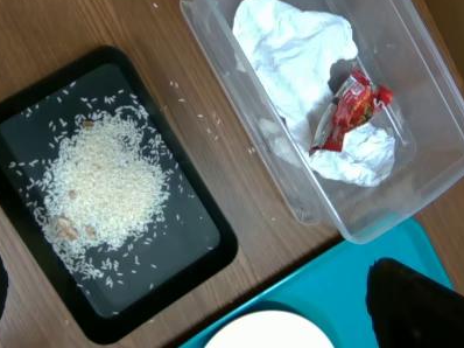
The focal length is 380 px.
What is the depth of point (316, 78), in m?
0.442
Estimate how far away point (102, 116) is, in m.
0.425
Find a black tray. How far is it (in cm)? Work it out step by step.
Location: (7, 136)
Edge pixels: (34, 86), (173, 301)
Size in pixels = √((173 − 34)² + (301 − 86)²) = 256 px
True size ≈ 28.8 cm
Distance from the camera = focal length × true size / size in pixels = 380 × 28.8 / 256 = 42.8 cm
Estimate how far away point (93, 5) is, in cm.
42.9
